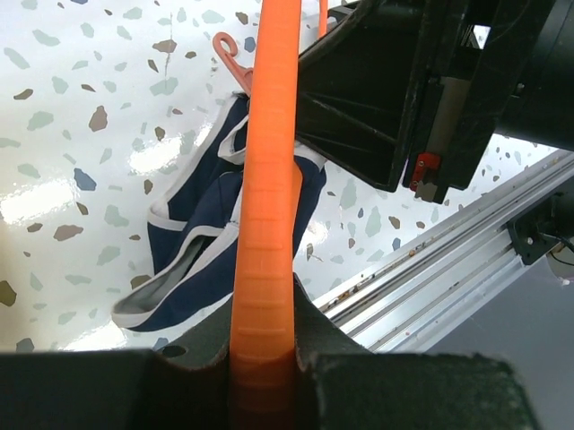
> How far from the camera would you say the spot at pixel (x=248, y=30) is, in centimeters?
34.4cm
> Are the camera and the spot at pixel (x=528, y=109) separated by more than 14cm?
no
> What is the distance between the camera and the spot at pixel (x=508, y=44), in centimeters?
8.1cm
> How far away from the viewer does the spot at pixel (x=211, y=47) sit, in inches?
13.0in
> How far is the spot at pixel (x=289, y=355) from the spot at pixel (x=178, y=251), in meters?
0.241m
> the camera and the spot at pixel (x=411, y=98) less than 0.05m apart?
no
